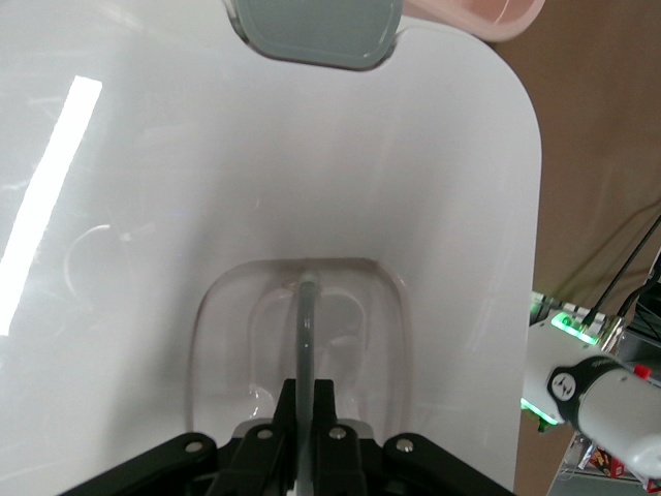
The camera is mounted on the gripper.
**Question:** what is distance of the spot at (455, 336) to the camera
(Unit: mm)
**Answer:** 207 mm

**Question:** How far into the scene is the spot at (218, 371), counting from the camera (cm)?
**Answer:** 17.8 cm

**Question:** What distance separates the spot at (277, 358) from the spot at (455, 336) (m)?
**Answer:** 0.093 m

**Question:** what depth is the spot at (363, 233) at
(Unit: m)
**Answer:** 0.192 m

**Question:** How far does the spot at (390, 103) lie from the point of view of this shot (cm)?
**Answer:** 18.4 cm

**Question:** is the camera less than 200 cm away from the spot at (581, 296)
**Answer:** yes

